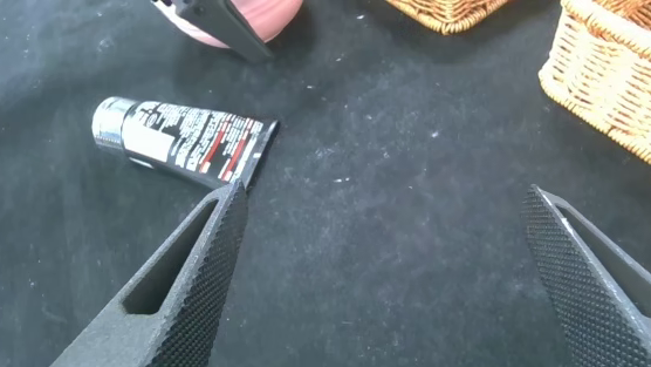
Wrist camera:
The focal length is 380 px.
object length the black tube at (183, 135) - 12.8 cm
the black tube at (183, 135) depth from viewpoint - 28.5 cm
